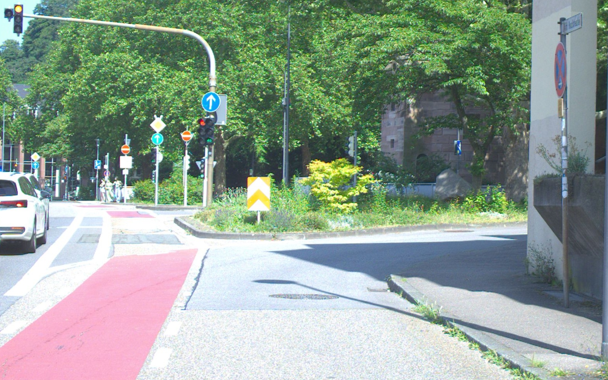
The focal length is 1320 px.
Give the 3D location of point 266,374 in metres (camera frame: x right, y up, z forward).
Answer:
(-0.28, -1.38, 9.97)

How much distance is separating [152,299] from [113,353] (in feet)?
15.2

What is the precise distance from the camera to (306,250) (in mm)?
25397

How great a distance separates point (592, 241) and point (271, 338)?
464 cm

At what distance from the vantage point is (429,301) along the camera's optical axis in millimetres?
14977

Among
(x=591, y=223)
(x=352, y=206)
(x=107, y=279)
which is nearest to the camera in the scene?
(x=591, y=223)

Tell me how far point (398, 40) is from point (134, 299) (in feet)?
63.5

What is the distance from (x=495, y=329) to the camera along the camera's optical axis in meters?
12.6

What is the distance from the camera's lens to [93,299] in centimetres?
1569

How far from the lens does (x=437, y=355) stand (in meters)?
11.2

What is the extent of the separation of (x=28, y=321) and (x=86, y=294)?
2939mm

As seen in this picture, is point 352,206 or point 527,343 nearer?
point 527,343

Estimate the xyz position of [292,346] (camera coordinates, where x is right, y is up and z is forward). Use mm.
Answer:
(-104, -1354, 11520)

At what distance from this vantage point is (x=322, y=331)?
12.7 metres

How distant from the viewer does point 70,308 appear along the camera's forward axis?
14771mm

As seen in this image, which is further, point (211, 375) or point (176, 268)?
point (176, 268)

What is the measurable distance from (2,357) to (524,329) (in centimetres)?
489

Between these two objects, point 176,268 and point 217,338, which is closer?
point 217,338

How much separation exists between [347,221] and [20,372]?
21.7 meters

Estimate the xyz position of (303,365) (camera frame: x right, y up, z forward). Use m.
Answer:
(0.00, -1.37, 10.45)

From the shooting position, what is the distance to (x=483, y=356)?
37.2ft

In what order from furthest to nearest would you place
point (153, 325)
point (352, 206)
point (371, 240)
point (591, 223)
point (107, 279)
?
point (352, 206)
point (371, 240)
point (107, 279)
point (591, 223)
point (153, 325)

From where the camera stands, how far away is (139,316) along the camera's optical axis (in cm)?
1375
